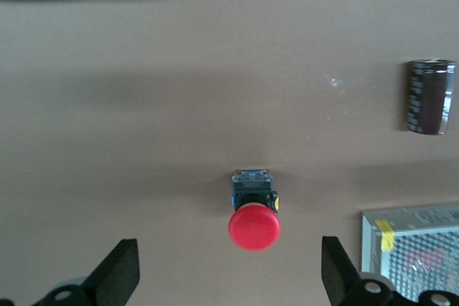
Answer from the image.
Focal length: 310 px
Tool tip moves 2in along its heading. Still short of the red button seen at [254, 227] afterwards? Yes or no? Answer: yes
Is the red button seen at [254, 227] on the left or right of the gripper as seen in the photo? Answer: I'm going with right.
